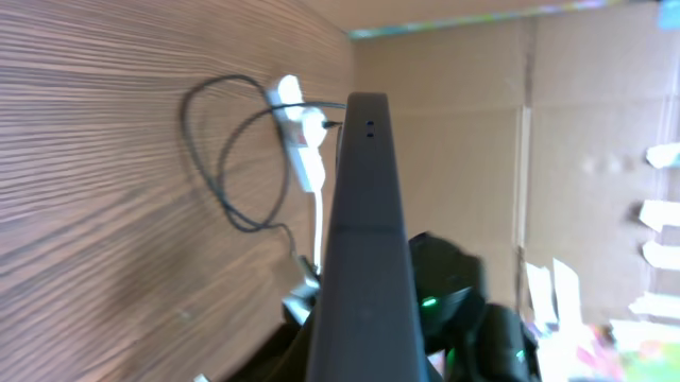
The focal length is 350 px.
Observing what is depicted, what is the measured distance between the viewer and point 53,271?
23.4 cm

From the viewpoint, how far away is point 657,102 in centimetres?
80.0

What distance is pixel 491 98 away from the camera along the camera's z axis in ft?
2.956

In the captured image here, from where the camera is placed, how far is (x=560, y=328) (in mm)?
987

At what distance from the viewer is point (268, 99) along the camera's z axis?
0.516 m

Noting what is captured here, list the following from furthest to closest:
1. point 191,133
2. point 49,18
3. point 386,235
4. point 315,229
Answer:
point 315,229
point 191,133
point 49,18
point 386,235

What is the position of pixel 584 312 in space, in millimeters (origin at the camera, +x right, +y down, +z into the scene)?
(685, 339, 958)

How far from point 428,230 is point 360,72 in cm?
50.4

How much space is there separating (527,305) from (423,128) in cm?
59.7

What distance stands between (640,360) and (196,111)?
1.264 metres

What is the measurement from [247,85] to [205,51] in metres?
0.083

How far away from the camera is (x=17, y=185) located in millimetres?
215

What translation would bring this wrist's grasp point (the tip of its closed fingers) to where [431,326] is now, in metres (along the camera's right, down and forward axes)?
(0.075, 0.075, 0.183)

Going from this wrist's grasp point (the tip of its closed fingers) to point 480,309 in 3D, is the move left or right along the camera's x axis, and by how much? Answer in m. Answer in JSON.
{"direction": "right", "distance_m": 0.114}

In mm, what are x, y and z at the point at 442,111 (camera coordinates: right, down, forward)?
(279, -219, 945)

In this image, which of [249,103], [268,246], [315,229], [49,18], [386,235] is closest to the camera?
[386,235]

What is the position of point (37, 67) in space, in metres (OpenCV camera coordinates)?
(-0.201, -0.083, 0.227)

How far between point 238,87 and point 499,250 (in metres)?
0.857

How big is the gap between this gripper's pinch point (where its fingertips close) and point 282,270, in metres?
0.474

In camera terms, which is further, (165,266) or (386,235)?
(165,266)

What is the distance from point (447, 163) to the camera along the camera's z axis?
3.192 ft

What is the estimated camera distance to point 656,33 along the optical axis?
0.773m

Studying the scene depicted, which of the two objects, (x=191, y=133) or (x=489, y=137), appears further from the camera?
(x=489, y=137)

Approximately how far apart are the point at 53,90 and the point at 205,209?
0.586 ft

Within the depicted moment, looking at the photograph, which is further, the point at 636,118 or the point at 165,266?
the point at 636,118

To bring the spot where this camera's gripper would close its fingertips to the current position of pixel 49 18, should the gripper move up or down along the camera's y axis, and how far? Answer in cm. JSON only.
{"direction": "up", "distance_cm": 15.3}

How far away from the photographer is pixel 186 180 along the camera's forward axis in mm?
355
